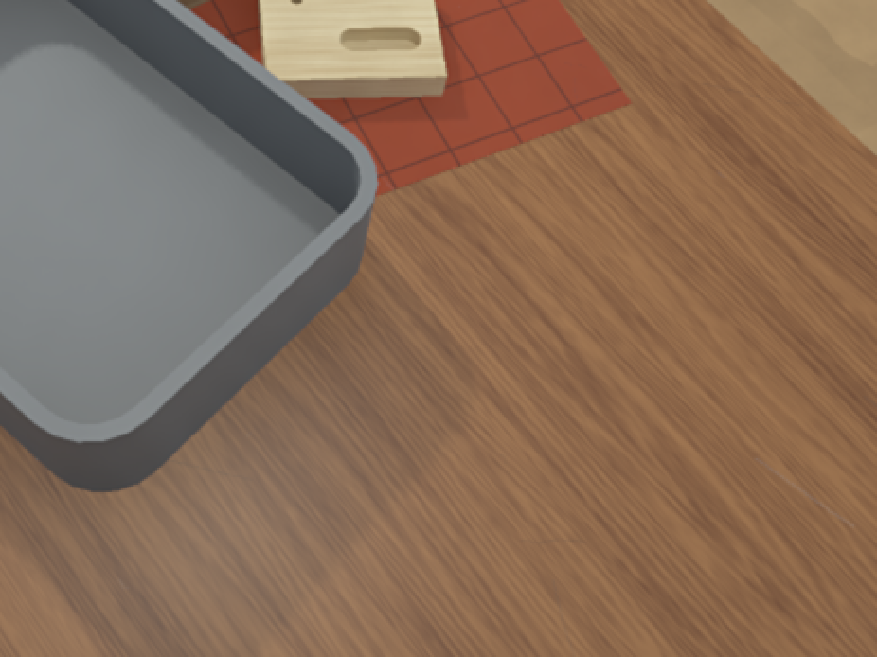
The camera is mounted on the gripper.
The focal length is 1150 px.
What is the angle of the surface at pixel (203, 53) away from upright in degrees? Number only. 0
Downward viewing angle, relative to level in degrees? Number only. 61
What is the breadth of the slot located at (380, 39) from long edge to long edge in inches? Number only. 0.5
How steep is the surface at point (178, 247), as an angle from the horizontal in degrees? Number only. 0
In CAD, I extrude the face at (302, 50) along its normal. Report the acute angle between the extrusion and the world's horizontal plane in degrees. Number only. 90
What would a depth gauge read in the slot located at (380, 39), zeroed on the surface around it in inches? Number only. 0.3
